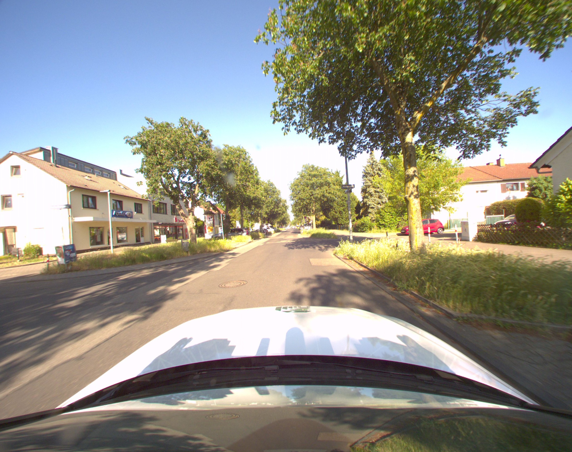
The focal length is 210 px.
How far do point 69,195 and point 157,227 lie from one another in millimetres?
13618

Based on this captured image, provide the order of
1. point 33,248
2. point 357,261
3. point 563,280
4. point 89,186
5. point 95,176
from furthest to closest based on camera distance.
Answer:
1. point 95,176
2. point 89,186
3. point 33,248
4. point 357,261
5. point 563,280

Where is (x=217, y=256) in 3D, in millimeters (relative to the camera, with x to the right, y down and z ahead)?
(-4246, 1844, 12453)

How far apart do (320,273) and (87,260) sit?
37.8 ft

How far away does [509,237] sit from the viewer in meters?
9.06

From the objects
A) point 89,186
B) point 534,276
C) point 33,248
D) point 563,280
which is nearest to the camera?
point 563,280

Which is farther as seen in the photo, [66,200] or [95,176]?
[95,176]

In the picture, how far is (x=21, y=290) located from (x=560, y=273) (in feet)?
45.0

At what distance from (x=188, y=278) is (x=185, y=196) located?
45.6 feet

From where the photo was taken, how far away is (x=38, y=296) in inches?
236

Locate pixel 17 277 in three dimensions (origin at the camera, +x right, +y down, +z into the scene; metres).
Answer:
(-12.61, 2.40, 9.89)

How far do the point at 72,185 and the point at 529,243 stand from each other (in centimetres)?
3122

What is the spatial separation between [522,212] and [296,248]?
13745 mm

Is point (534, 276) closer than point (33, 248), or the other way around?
point (534, 276)

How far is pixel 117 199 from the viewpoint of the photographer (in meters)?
24.6

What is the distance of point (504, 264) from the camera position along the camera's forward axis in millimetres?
3959

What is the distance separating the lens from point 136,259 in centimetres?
1145

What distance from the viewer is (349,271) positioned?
704 centimetres

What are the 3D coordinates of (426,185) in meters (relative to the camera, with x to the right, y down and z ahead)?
(15.29, -4.32, 24.07)

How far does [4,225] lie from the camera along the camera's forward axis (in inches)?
735

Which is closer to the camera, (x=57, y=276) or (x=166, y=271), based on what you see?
(x=166, y=271)

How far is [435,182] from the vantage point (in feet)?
67.5

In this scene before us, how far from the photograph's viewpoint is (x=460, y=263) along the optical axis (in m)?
4.20
